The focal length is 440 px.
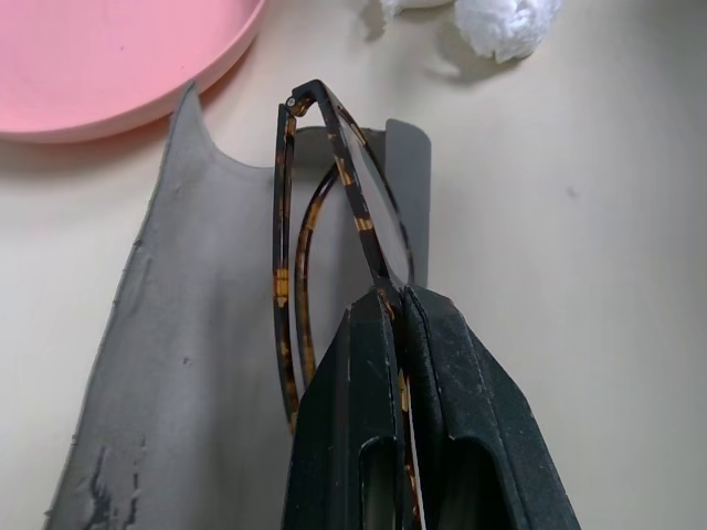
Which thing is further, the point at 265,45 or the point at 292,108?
the point at 265,45

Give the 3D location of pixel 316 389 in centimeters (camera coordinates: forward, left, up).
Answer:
(6.7, 0.6, -1.9)

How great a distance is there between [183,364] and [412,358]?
0.104 meters

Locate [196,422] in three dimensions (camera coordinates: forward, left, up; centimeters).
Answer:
(14.2, 5.3, -5.1)

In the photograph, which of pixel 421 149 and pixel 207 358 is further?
pixel 421 149

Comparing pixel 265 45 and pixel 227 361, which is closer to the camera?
pixel 227 361

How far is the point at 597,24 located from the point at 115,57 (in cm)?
24.4

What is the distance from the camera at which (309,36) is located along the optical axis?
0.223 metres

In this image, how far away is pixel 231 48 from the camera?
0.203 meters

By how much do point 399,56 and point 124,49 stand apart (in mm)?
147

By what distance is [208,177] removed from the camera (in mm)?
180

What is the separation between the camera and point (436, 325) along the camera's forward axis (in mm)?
74

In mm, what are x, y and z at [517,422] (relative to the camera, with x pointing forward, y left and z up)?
(61, -23, -22)

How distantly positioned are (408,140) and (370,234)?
0.100m

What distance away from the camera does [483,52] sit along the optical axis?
20.6 centimetres

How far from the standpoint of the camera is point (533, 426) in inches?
2.41

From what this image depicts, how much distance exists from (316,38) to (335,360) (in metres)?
0.203

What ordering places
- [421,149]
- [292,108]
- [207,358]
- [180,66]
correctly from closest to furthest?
[292,108] < [207,358] < [421,149] < [180,66]

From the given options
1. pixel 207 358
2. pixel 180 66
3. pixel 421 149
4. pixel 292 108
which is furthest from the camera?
pixel 180 66

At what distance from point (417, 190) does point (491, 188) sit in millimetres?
31

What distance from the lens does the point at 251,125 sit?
0.654 ft

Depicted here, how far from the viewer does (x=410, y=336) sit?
77 millimetres

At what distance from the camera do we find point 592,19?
0.684 ft
